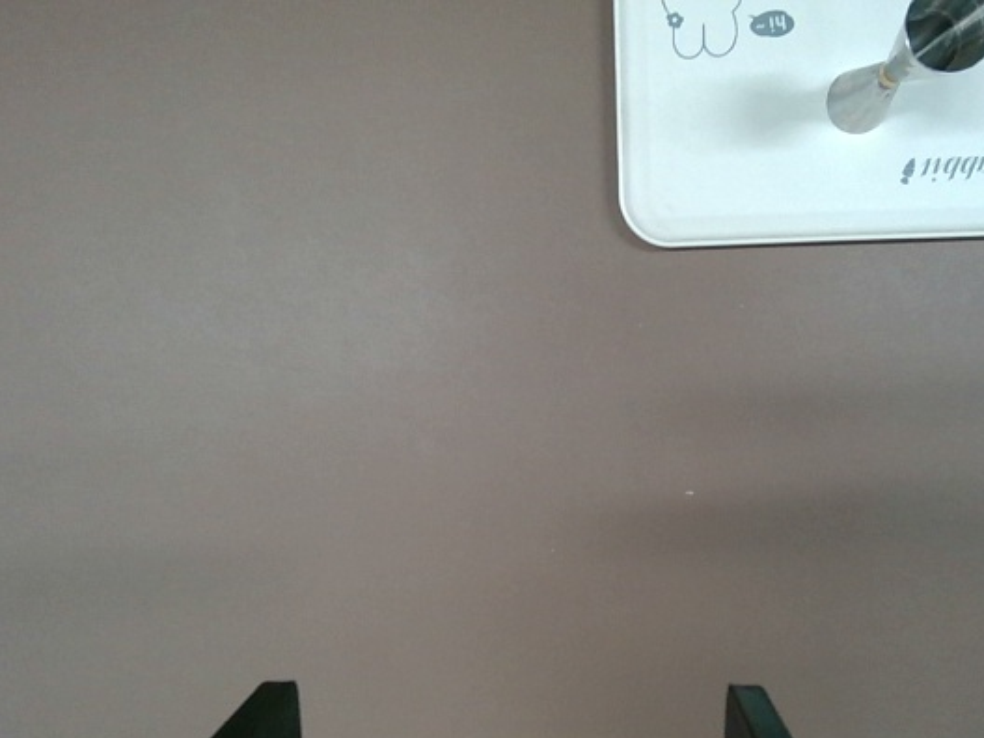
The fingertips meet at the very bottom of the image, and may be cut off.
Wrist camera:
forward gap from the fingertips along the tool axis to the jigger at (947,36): 220 millimetres
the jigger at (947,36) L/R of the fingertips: right
